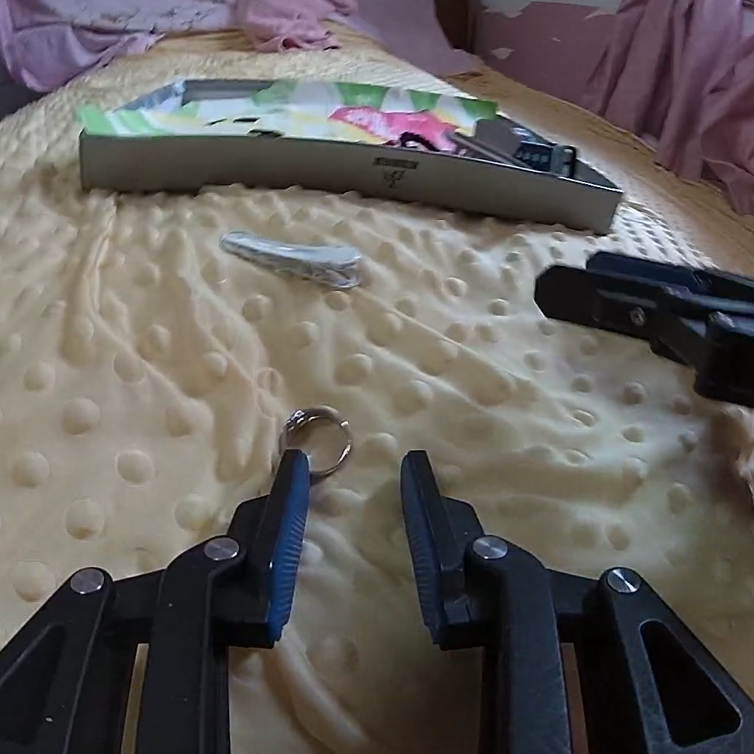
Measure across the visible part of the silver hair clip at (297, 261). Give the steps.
Physical size ≈ 5.4 cm
Endpoints: (226, 252), (358, 270)
Apparent size = √((358 - 226)² + (270 - 252)²) = 133 px
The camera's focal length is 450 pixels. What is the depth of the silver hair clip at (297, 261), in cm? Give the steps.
Distance = focal length × physical size / apparent size = 450 × 5.4 / 133 = 18.3 cm
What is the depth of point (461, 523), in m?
0.088
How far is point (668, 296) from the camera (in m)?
0.104
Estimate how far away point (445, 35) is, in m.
1.486
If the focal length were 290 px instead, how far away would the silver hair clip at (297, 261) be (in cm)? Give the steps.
Distance = focal length × physical size / apparent size = 290 × 5.4 / 133 = 11.8 cm
